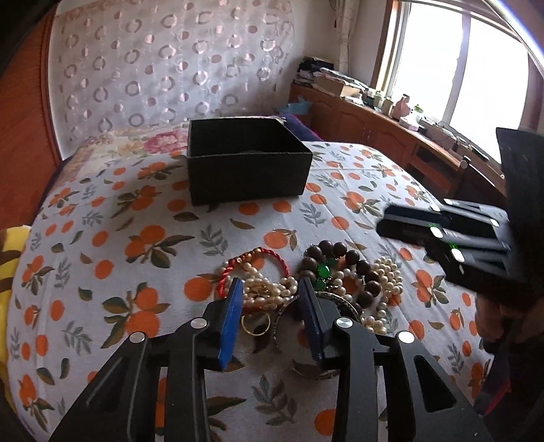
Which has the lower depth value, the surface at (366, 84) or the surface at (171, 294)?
The surface at (171, 294) is nearer the lens.
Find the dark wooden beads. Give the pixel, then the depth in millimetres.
(339, 251), 178 millimeters
